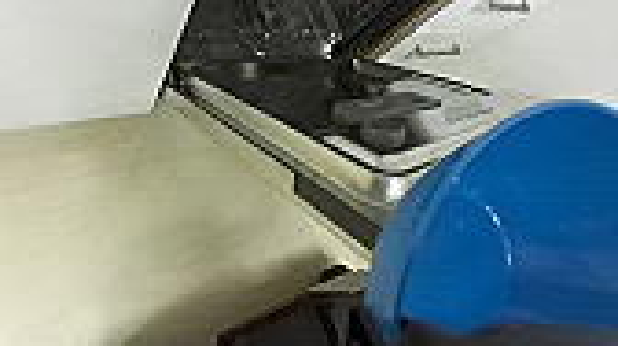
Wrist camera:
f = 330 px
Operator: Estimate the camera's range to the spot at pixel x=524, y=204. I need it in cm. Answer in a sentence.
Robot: From the lens, the spot at pixel x=524, y=204 is about 19.8 centimetres away.
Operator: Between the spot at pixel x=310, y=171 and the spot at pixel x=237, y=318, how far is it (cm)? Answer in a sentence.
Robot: The 3D distance between the spot at pixel x=237, y=318 and the spot at pixel x=310, y=171 comes to 63.9 centimetres.
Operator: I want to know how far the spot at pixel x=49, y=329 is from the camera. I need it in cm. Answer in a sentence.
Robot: The spot at pixel x=49, y=329 sits 68.7 centimetres from the camera.
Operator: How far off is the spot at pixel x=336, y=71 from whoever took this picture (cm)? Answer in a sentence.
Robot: From where the picture was taken, the spot at pixel x=336, y=71 is about 85.1 centimetres away.
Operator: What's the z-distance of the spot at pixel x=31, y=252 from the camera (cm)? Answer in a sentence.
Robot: The spot at pixel x=31, y=252 appears at a camera distance of 70.3 centimetres.
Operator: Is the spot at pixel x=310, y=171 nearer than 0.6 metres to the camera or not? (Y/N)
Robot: Y.
